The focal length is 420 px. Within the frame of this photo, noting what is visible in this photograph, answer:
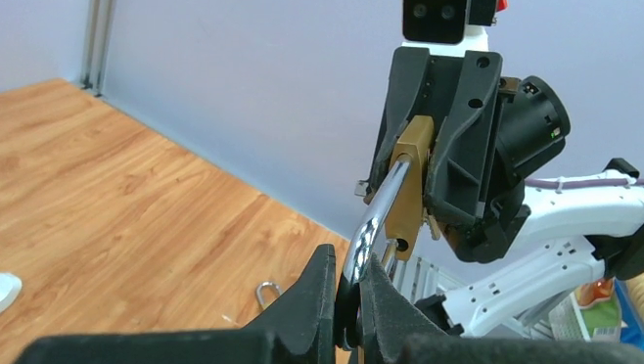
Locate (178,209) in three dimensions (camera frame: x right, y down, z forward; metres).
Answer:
(-0.230, 0.046, 0.696)

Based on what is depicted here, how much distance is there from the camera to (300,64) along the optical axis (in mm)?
778

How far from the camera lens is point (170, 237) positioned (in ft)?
2.112

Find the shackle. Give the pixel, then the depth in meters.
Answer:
[368, 227], 0.144 meters

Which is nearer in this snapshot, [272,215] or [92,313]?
[92,313]

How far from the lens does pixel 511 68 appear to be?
2.195 feet

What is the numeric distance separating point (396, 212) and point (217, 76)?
2.376 feet

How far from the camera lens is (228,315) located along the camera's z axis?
1.879 feet

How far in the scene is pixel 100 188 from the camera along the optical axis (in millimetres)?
664

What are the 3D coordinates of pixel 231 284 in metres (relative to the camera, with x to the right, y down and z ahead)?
(-0.131, 0.149, 0.618)

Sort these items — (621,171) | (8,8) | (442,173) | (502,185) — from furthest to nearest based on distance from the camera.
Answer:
(8,8), (621,171), (502,185), (442,173)

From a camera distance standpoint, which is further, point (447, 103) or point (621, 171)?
point (621, 171)

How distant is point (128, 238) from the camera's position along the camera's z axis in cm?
61.0

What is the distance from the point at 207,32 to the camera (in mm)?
806

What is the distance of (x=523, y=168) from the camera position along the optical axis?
0.335 metres

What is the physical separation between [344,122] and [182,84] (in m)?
0.335

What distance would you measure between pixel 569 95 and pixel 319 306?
71.4 centimetres

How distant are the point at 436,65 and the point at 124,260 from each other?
493 mm
